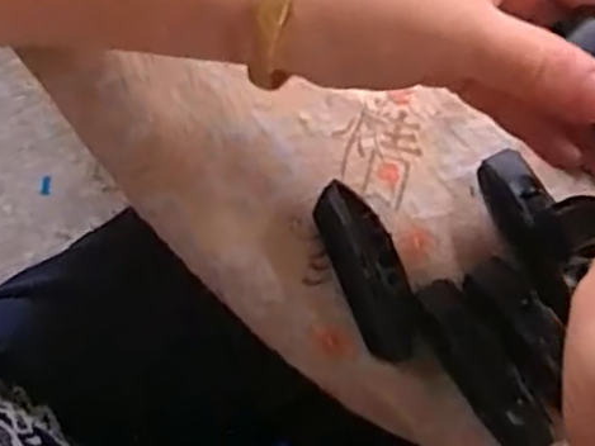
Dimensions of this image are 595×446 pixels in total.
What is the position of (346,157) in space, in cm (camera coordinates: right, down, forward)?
(2.0, -2.7, 33.1)

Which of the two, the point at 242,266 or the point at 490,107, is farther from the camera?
the point at 242,266

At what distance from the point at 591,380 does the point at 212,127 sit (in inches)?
7.08

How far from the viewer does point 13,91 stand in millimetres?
1126

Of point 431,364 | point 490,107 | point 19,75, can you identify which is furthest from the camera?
point 19,75

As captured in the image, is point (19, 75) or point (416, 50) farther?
point (19, 75)

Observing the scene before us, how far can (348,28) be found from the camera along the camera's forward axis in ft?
0.786

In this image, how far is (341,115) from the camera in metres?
0.334

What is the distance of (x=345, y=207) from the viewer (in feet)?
1.016

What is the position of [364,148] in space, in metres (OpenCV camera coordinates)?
(0.028, -0.031, 0.332)

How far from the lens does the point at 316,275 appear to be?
32.1 cm

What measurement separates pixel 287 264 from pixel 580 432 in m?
0.132

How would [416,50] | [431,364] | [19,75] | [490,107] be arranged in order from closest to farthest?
[416,50] < [490,107] < [431,364] < [19,75]

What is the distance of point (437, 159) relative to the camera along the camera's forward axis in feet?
1.086

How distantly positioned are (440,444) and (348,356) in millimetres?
50

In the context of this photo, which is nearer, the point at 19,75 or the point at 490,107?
the point at 490,107

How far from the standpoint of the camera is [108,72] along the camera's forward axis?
33.7 cm

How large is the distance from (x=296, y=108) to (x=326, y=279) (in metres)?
0.073

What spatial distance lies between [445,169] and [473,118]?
0.080 feet

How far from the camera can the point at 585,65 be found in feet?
0.749

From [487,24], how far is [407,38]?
0.075 feet

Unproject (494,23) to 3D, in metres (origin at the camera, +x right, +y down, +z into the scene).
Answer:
(0.056, -0.057, 0.229)

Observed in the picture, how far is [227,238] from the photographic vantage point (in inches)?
12.80
